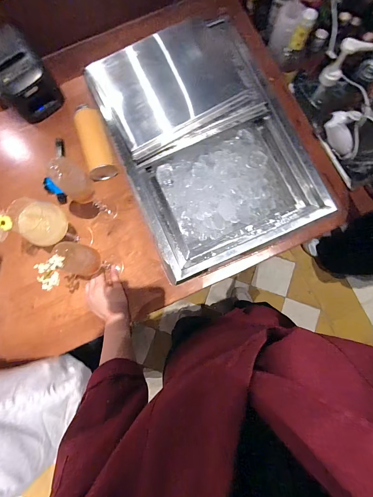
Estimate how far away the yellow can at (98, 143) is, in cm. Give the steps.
Edges: (83, 105), (106, 179)
True size ≈ 19.4 cm
Size in the image = √((106 - 83)² + (179 - 105)²) = 77 px
Focal length ≈ 260 px
Depth = focal length · true size / size in the image = 260 · 19.4 / 77 = 65.5 cm
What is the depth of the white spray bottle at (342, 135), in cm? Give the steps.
Edges: (343, 111), (343, 159)
True size ≈ 12.2 cm
Size in the image = 159 - 111 = 48 px
Depth = focal length · true size / size in the image = 260 · 12.2 / 48 = 66.1 cm
